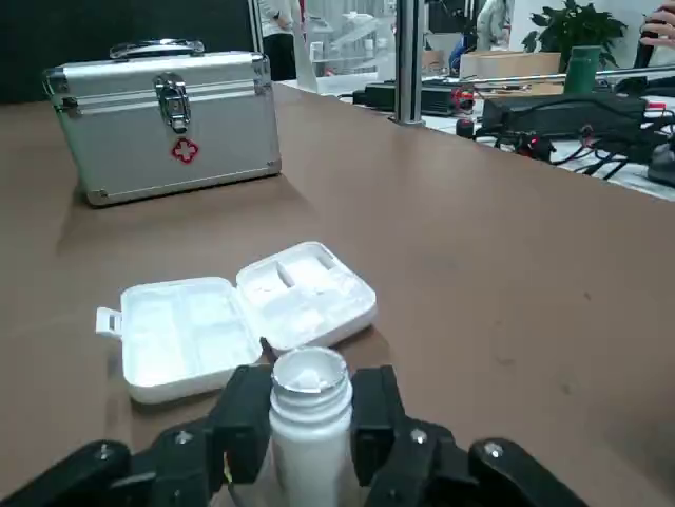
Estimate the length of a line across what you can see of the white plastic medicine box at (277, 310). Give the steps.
True size ~ 15.2 cm
Opposite edges: (123, 350), (370, 287)
Size in the image = sqrt((370 - 123)**2 + (350 - 287)**2) = 255 px
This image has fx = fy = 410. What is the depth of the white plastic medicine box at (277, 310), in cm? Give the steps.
Depth = focal length * true size / size in the image = 410 * 15.2 / 255 = 24.4 cm
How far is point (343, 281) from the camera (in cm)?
28.4
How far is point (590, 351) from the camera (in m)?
0.25
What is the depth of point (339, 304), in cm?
26.6
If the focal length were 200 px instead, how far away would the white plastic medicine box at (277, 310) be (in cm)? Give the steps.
Depth = focal length * true size / size in the image = 200 * 15.2 / 255 = 11.9 cm
